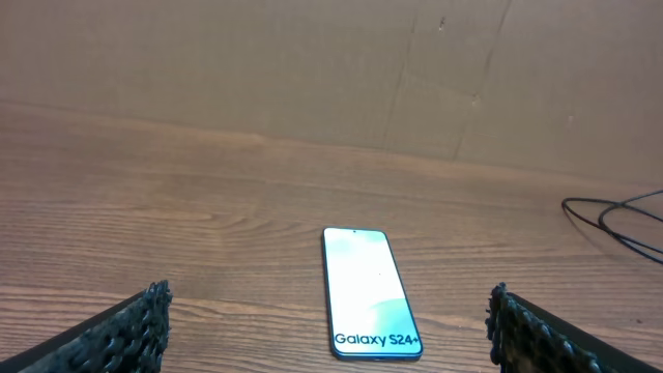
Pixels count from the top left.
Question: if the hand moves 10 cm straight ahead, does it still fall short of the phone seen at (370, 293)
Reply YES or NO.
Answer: YES

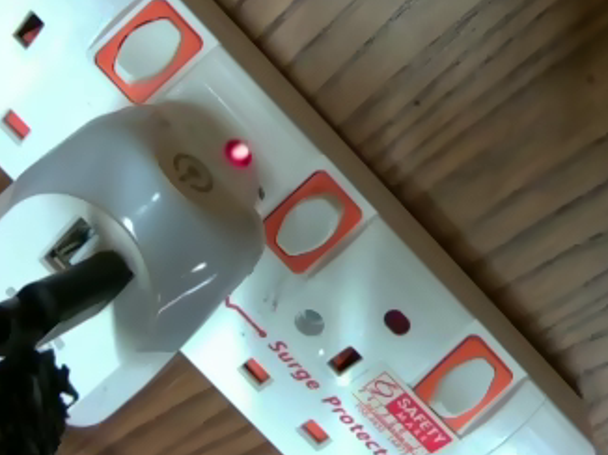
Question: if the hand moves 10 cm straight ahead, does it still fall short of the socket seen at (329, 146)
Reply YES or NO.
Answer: NO

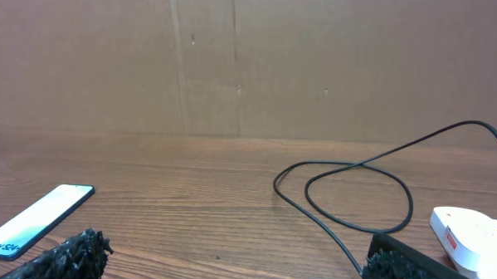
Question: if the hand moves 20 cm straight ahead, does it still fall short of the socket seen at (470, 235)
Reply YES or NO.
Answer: NO

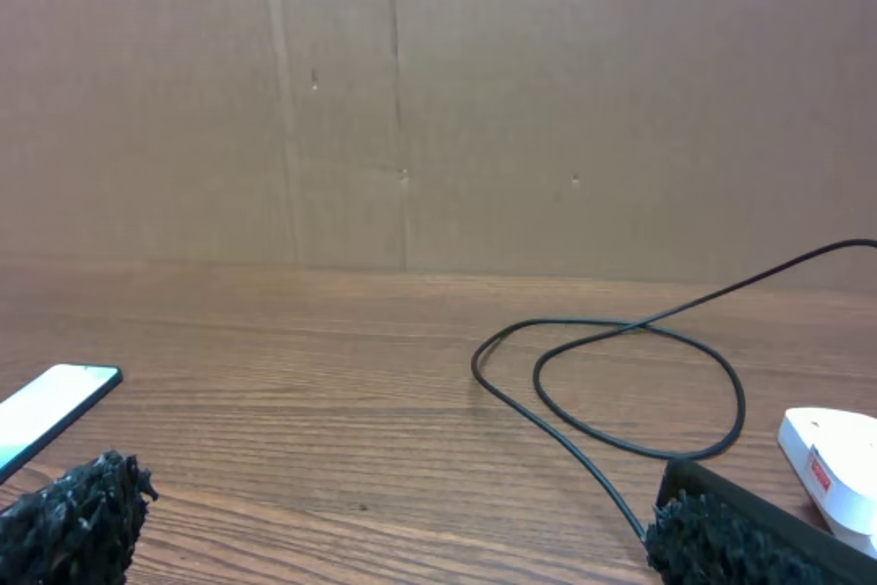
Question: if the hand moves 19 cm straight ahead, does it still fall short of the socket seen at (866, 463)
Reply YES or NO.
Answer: NO

